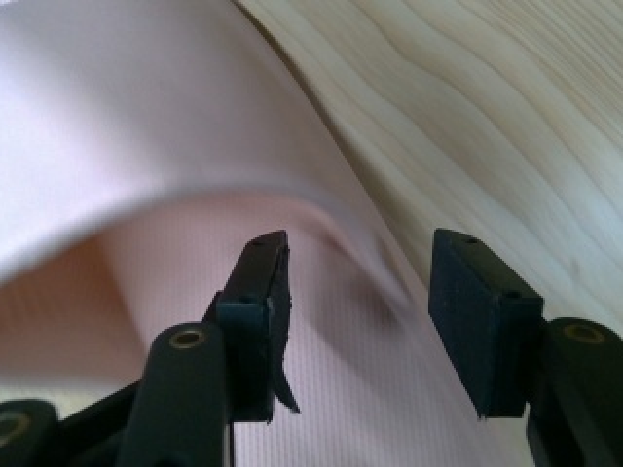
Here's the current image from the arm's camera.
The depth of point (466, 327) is 84 millimeters.
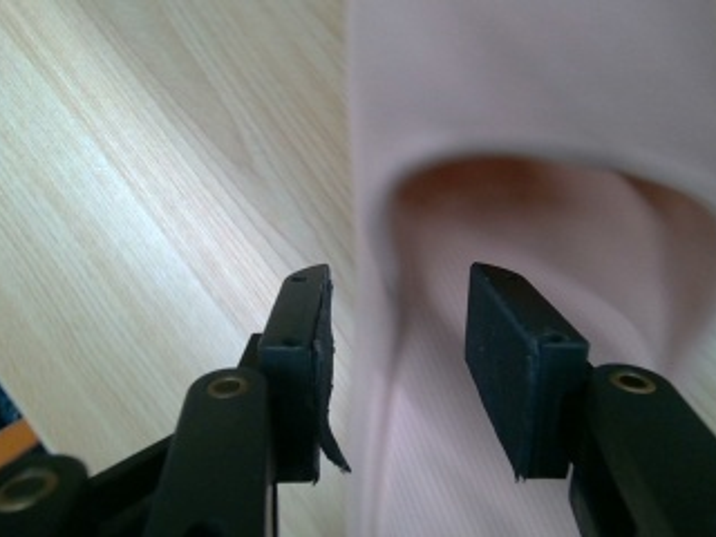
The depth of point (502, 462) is 160 millimeters.
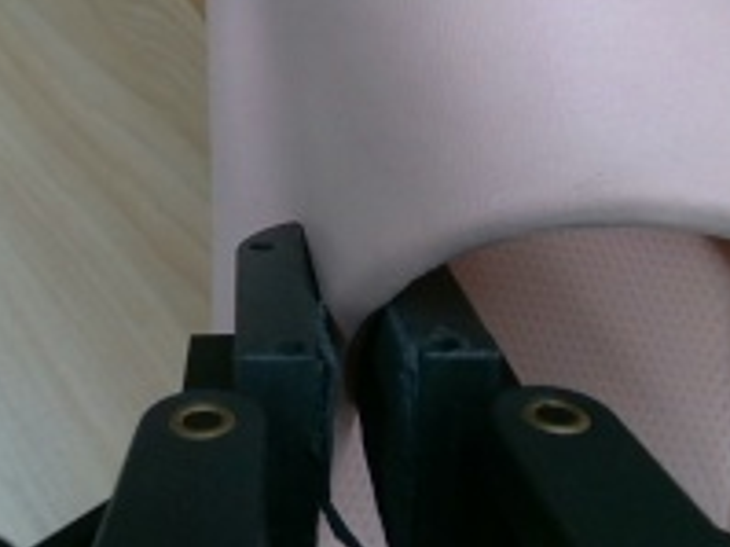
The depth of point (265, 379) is 79 millimeters.
